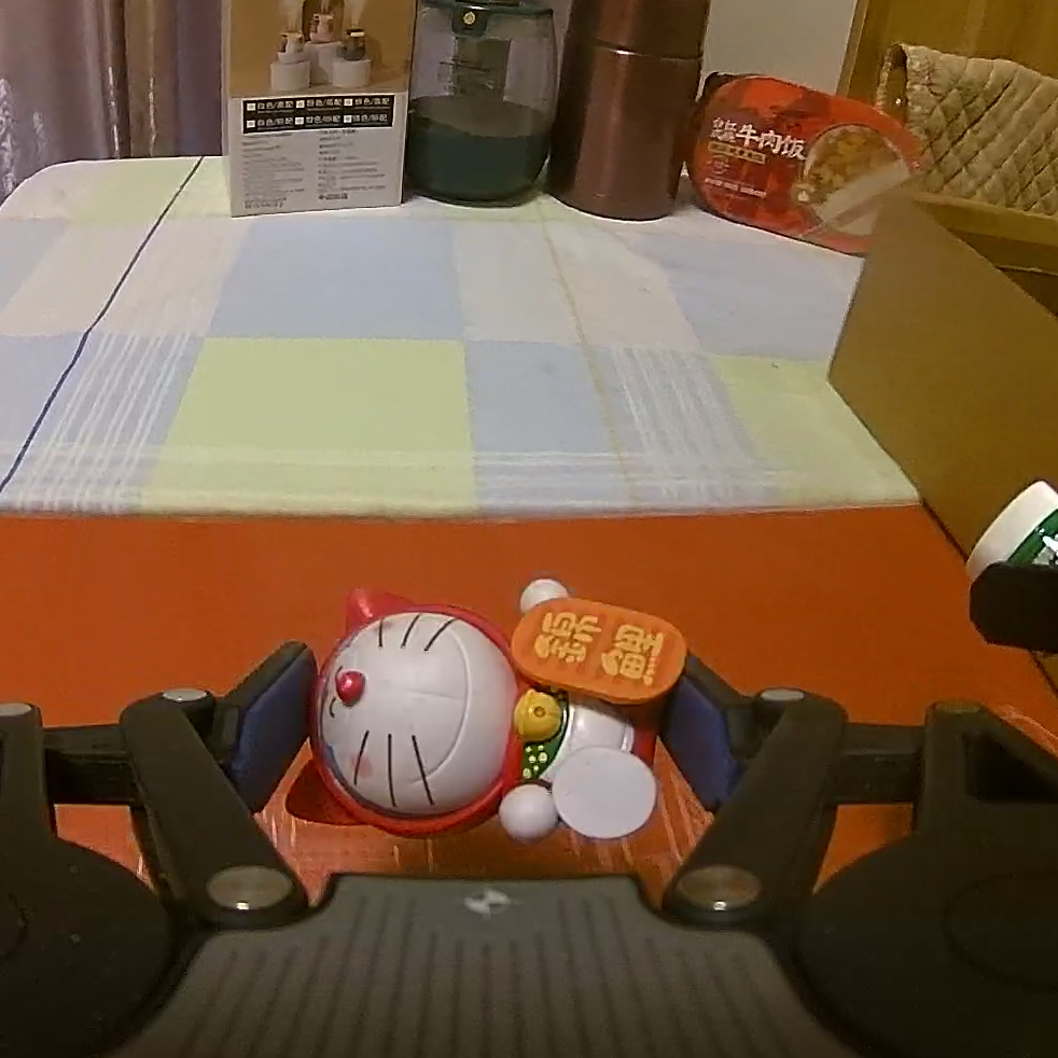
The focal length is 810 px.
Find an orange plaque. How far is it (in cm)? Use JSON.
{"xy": [599, 656], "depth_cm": 13.0}
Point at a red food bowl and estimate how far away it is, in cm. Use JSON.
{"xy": [804, 166], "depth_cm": 60.5}
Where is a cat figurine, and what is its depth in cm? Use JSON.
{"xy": [475, 726], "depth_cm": 12.5}
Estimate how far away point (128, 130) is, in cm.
131.1
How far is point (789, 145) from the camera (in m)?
0.60
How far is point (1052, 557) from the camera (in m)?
0.15
